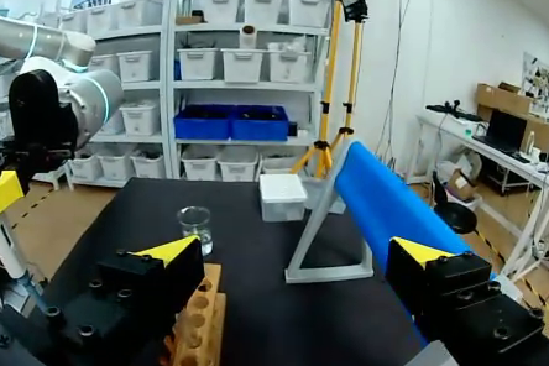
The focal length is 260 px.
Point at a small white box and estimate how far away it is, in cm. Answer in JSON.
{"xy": [282, 191], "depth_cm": 61.8}
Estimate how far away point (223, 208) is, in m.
0.64
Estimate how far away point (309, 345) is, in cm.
29.8
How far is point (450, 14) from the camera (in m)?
2.33
